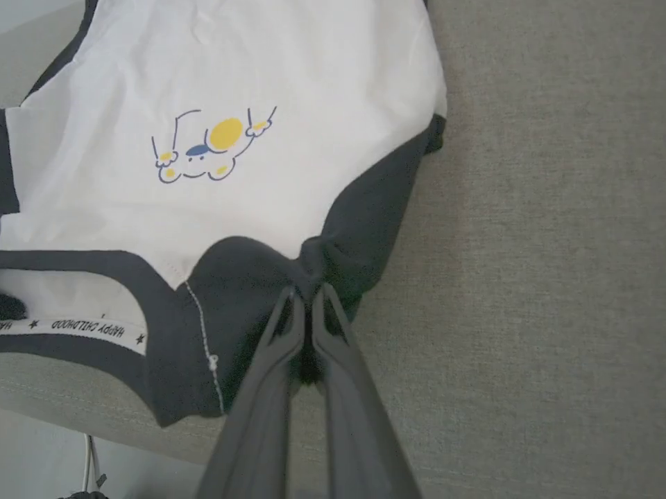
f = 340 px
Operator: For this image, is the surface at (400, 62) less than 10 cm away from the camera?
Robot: Nope.
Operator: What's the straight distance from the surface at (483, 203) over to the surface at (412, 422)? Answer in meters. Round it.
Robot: 0.11 m.
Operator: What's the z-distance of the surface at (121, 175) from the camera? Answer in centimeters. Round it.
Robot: 22 cm.
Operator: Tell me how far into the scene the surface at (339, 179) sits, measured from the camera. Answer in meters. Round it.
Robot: 0.18 m.
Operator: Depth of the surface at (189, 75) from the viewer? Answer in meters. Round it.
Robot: 0.24 m.
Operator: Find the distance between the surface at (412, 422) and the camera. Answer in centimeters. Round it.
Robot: 16 cm.
